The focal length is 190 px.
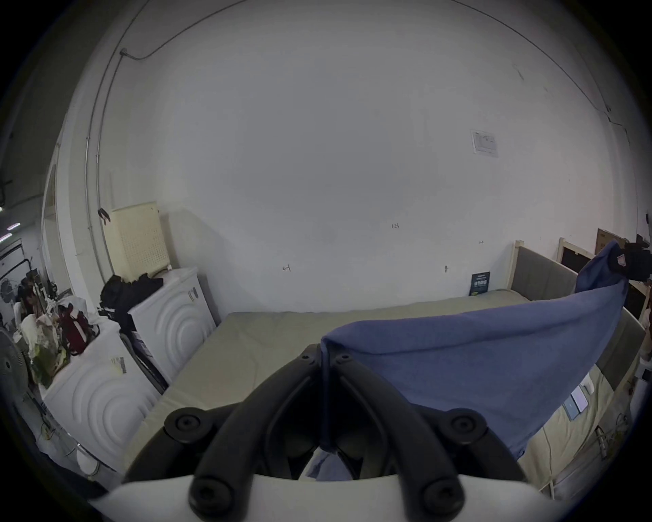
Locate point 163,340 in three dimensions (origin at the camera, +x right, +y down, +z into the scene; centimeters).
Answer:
(-82.8, 40.2, 70.4)

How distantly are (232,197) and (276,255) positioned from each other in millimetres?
440

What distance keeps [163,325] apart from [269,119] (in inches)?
48.79

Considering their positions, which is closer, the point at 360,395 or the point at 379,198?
the point at 360,395

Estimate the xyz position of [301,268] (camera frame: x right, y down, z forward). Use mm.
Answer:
(-148, 39, 1125)

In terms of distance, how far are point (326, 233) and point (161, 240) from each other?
1.101 meters

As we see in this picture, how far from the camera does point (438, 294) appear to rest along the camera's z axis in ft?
3.657

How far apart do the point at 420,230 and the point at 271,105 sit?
111.3cm

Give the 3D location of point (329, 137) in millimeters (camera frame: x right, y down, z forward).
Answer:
(17, -653, 885)

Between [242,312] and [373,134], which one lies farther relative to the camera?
[242,312]

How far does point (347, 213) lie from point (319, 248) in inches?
9.84

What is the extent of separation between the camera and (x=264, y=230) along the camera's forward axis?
42.20 inches

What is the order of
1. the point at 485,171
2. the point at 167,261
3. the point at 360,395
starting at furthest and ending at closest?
the point at 167,261, the point at 485,171, the point at 360,395

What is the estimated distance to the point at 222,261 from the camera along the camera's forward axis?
1.158 m

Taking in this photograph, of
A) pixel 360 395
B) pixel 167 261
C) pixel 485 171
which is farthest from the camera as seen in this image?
pixel 167 261

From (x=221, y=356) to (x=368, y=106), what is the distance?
1483 mm

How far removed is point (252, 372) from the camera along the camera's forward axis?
0.685 metres

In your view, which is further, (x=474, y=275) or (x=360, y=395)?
(x=474, y=275)

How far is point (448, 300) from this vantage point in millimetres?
1044

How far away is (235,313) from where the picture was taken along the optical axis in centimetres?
114.9

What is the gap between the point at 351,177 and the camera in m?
0.946

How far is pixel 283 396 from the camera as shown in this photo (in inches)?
2.39

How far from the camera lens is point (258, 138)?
2.966ft
